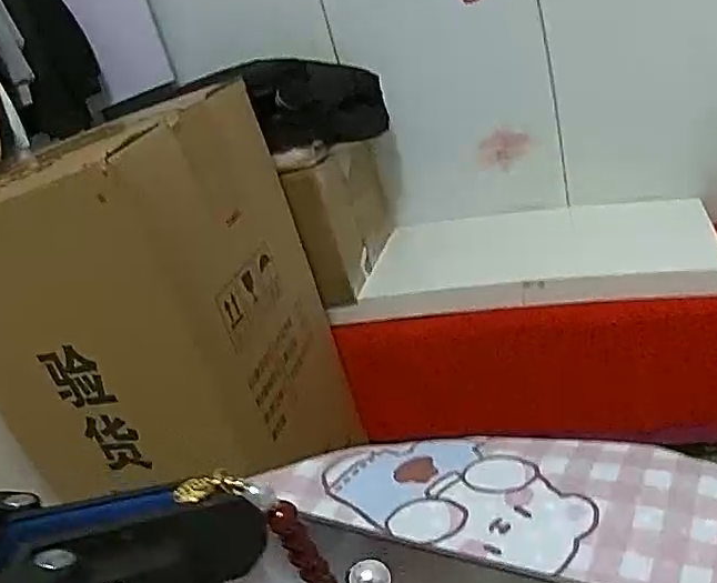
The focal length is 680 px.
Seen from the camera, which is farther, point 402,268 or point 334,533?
point 402,268

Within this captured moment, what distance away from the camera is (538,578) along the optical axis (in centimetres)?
17.0

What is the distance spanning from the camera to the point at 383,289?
1194 millimetres

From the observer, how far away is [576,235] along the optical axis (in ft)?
3.910

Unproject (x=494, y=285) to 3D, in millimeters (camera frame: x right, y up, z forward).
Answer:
(220, 13, 1110)

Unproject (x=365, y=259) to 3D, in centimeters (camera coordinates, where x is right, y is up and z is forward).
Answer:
(1.3, 5.9, 125.1)

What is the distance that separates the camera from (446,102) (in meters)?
1.289

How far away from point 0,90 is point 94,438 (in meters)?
0.638

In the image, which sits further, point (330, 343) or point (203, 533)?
point (330, 343)

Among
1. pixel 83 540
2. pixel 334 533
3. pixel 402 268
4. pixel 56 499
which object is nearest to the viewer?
pixel 83 540

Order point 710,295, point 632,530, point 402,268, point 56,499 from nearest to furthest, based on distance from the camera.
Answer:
point 632,530, point 710,295, point 56,499, point 402,268

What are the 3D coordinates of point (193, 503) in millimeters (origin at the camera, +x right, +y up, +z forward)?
(-34, -42, 133)

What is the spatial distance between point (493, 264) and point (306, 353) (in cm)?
36.6

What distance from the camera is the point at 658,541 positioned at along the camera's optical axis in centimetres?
23.7

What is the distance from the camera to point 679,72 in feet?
3.705

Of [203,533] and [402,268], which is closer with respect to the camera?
[203,533]

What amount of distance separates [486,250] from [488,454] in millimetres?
948

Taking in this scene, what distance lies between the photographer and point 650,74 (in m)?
1.150

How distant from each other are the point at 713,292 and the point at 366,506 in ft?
2.923

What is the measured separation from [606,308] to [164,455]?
0.703 m

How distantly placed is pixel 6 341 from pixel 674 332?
3.259 feet

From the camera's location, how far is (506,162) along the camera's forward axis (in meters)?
1.318

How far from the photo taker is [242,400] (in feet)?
2.822
